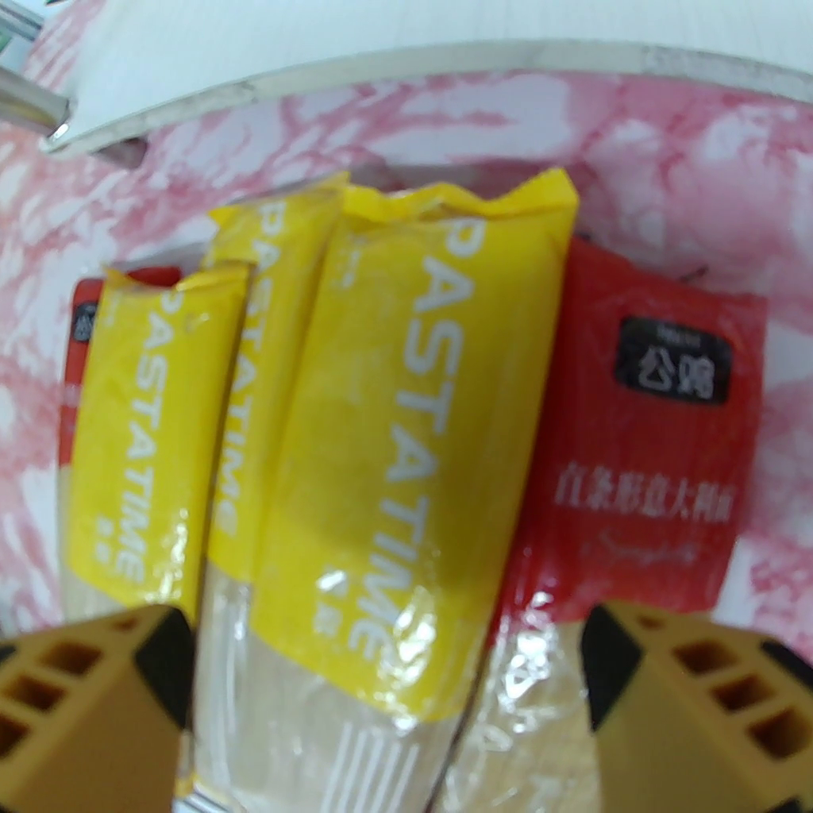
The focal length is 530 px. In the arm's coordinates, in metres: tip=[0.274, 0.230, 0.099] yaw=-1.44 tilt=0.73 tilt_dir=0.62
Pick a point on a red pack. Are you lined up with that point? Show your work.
Red pack: pixel (643, 458)
Where the gripper would land, going straight down: (464, 594)
Offset right in the picture ~ 0.048 m
Offset up in the picture ~ 0.035 m
Picture right, in the arm's axes = (cos(yaw), sin(yaw)) = (cos(-1.44), sin(-1.44)) = (0.130, -0.991)
Picture up, in the arm's axes = (-sin(yaw), cos(yaw)) = (0.991, 0.130)
Move = offset right * picture right + offset up * picture up = 0.048 * (0.130, -0.991) + 0.035 * (0.991, 0.130) = (0.041, -0.043) m
Goal = tip + move = (0.274, 0.230) + (0.041, -0.043) = (0.315, 0.187) m
Distance to move = sqrt(0.041**2 + (-0.043)**2) = 0.059 m
Lined up (within 0.02 m)? 0.059 >= 0.02, so no
